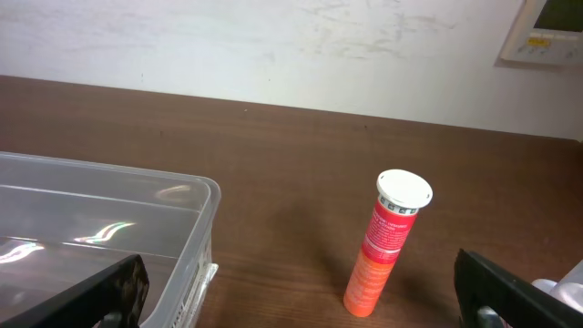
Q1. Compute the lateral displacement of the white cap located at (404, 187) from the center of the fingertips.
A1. 7.2 cm to the right

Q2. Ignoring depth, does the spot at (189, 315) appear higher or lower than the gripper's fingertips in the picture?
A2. lower

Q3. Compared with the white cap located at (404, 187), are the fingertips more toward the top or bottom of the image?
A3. bottom

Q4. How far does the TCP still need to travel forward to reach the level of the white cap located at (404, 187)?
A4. 9.1 cm

